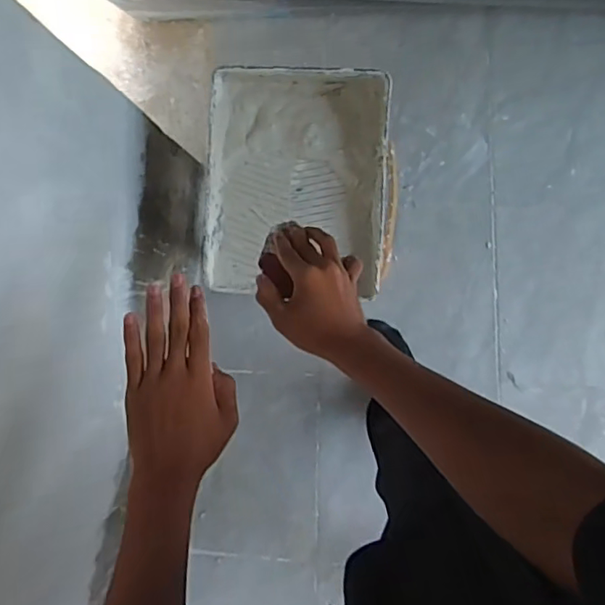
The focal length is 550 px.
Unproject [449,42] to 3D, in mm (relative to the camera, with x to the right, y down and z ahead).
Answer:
(348, -621, 1227)

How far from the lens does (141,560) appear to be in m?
0.45

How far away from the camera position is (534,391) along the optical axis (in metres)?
1.28

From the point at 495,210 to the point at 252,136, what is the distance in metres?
0.65

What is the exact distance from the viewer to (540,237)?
1.25 metres

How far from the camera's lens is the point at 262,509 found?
1.35m

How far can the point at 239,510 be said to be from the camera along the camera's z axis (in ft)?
4.42

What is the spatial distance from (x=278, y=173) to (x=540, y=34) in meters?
0.80

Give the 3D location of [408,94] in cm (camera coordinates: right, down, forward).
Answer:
(25.0, -50.1, 124.8)

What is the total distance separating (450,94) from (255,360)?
76.7 centimetres

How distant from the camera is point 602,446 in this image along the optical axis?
1288 mm

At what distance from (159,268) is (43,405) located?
1.409 ft

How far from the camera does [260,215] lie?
877 millimetres

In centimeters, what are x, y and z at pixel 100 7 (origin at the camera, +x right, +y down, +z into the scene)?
(-54.9, -80.7, 136.1)

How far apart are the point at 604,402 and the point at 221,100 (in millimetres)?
1038

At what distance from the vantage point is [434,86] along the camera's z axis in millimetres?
1246

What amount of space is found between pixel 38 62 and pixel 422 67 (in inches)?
36.43

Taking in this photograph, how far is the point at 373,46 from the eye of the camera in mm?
1256
